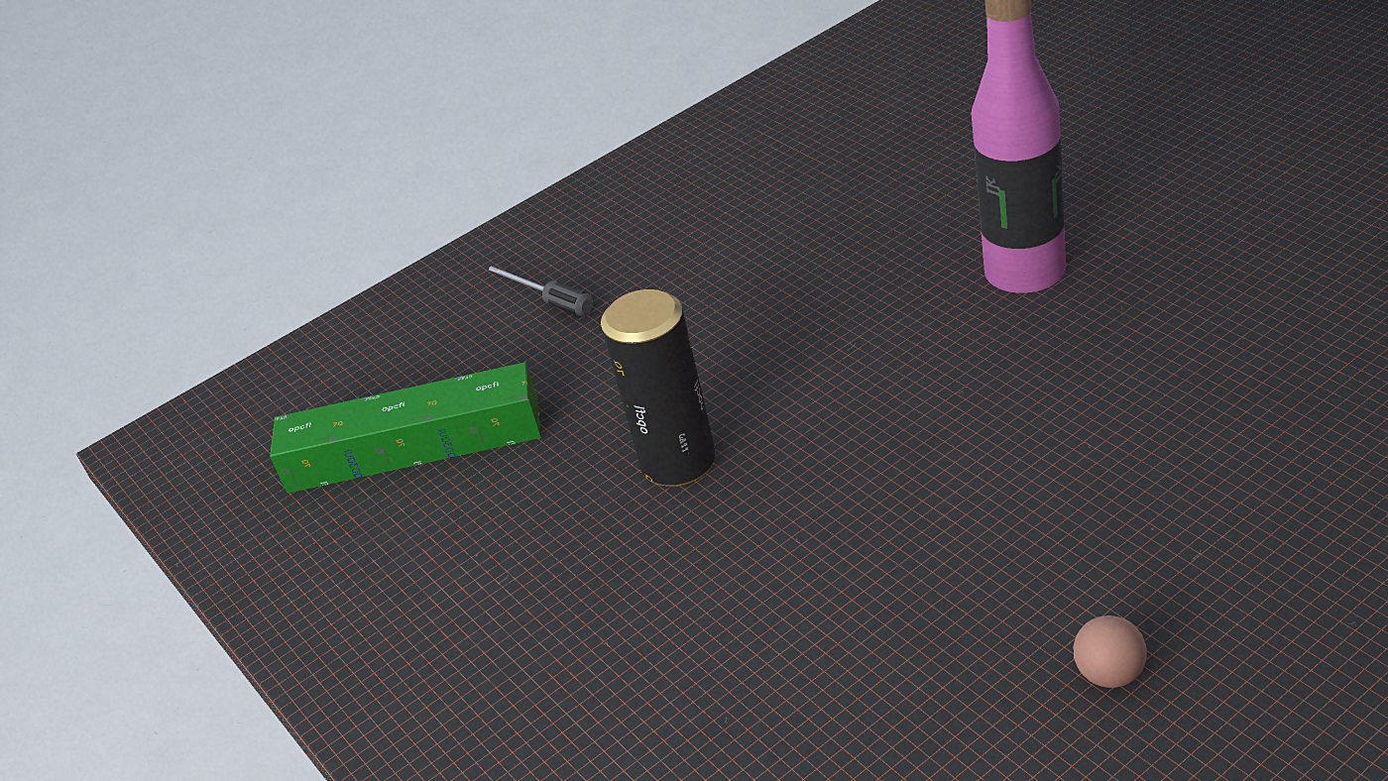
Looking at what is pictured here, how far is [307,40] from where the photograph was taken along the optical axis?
10.769 feet

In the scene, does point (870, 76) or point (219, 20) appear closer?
point (870, 76)

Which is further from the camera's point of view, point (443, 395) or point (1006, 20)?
point (443, 395)

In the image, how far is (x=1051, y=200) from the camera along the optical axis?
3.806ft

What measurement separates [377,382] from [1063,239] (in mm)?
528

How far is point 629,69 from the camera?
294.9 cm

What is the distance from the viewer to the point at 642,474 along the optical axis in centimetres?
112.3

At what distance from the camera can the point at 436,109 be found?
296.6 centimetres

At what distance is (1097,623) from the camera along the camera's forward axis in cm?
91.0

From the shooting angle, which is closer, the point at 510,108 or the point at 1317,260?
the point at 1317,260

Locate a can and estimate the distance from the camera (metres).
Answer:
[659,387], 1.052 metres

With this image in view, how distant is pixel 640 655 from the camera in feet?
3.293

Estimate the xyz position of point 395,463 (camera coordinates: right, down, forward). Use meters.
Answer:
(-0.214, 0.052, 1.175)

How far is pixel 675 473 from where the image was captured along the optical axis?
3.610 ft

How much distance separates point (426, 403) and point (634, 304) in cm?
20.3

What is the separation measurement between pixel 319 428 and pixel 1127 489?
21.97 inches

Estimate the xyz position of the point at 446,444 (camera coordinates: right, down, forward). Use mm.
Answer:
(-176, 39, 1170)

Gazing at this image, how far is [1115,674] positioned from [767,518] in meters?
0.263

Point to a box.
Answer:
[405,427]
